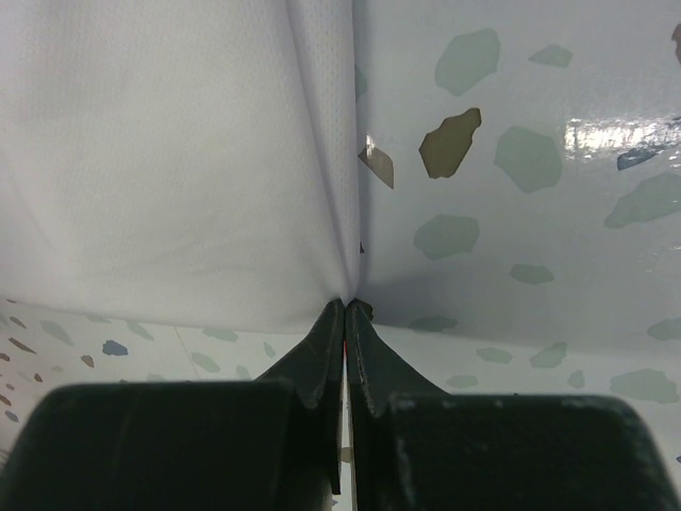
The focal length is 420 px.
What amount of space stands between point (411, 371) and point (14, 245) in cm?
19.0

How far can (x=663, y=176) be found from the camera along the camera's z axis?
0.098 meters

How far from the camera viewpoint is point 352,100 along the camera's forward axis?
10.7cm

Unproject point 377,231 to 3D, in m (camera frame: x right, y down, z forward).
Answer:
(0.009, -0.009, 0.129)

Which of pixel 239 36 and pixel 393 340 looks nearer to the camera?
pixel 239 36

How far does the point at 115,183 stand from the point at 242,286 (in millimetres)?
54

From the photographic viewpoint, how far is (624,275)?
114 millimetres

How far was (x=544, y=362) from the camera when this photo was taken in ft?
0.457

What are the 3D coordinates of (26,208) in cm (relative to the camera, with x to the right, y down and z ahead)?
(-12.7, -2.1, 16.3)

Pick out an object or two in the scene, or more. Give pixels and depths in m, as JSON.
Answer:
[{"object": "white cloth", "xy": [161, 160], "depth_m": 0.128}]

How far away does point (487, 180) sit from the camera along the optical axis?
4.35 inches

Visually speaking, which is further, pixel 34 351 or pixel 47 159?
pixel 34 351

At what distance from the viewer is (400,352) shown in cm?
15.6

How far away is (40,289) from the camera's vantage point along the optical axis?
19.2 centimetres

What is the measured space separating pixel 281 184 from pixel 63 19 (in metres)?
0.073

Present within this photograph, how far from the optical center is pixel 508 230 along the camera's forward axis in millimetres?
117

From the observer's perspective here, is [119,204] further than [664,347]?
Yes

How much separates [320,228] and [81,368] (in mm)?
198
